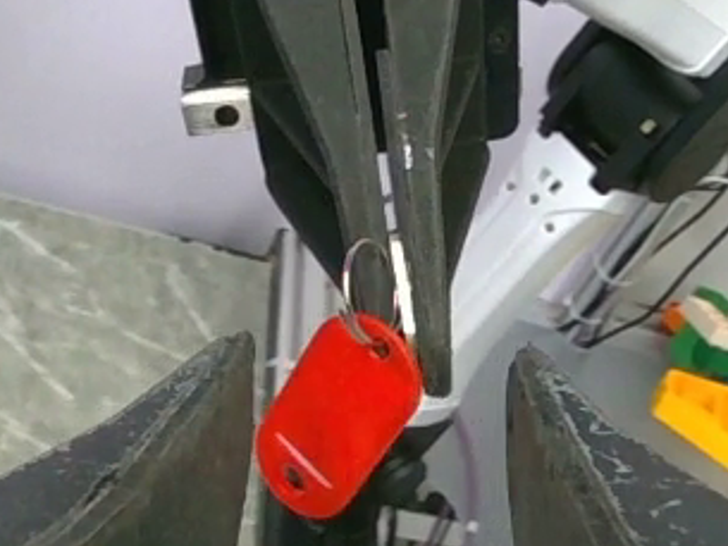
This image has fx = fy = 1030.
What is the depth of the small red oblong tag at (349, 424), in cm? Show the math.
Physical size: about 2.1 cm
Endpoints: (287, 381), (387, 450)
Apparent size = sqrt((387 - 287)^2 + (450 - 381)^2) = 121 px
Distance = focal length * physical size / apparent size = 1030 * 2.1 / 121 = 17.9 cm
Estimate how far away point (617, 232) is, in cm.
95.4
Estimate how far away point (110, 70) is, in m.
0.821
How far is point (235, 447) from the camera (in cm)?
12.3
